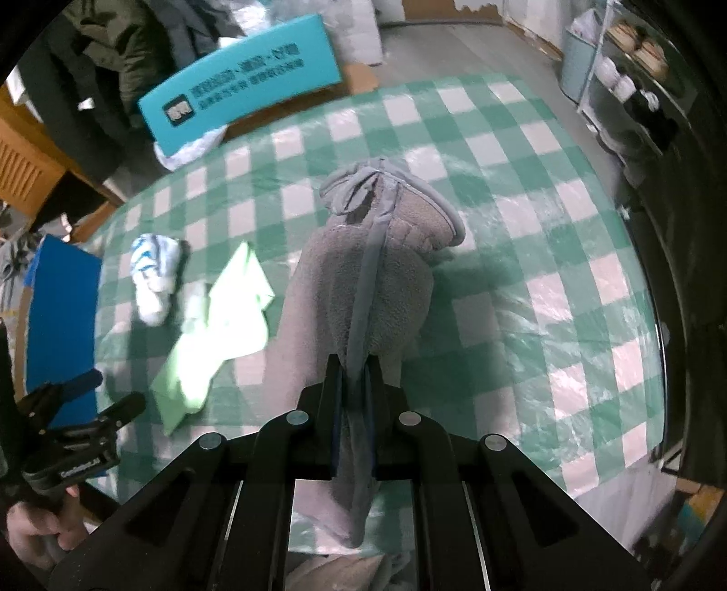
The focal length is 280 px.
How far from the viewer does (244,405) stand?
20.4 cm

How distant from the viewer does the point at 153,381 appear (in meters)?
0.224

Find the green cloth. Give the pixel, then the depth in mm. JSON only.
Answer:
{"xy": [218, 328], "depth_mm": 229}

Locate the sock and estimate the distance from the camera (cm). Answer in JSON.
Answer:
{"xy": [154, 272], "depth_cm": 21.5}

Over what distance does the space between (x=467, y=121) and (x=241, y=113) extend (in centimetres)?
36.3

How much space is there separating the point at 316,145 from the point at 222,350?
0.695ft

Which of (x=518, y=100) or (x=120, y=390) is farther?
(x=120, y=390)

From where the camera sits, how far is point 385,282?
0.124 meters

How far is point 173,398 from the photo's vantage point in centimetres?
21.5

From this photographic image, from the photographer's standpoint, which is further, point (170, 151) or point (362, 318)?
point (170, 151)

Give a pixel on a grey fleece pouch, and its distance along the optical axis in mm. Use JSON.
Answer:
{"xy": [363, 282], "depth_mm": 122}

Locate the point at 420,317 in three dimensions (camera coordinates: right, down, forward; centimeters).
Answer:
(3.4, 1.2, 13.7)

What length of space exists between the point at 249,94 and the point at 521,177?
0.415 m

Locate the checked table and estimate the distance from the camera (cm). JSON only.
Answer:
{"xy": [522, 227], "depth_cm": 18.7}

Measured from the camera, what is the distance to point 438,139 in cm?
22.1

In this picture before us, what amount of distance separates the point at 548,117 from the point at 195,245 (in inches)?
15.28

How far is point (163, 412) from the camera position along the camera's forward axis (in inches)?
8.35

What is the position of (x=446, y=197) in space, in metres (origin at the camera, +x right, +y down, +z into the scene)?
(0.078, -0.079, 0.211)

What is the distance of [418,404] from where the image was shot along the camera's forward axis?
6.91 inches

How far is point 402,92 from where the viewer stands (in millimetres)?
232

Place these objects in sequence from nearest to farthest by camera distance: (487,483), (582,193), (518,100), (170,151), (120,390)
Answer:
(487,483), (582,193), (518,100), (120,390), (170,151)
